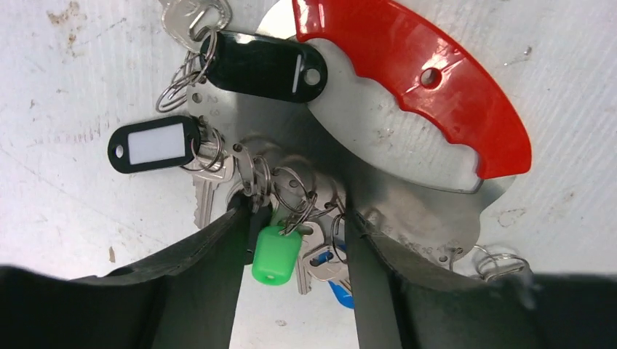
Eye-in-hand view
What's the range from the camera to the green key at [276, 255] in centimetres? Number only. 14.3
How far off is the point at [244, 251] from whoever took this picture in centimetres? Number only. 13.4
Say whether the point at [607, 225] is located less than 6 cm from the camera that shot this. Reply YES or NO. NO
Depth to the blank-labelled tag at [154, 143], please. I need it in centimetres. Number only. 14.2
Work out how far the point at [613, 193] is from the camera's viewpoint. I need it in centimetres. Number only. 13.5
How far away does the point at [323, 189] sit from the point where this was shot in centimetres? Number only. 14.7
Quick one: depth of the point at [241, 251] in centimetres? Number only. 12.9
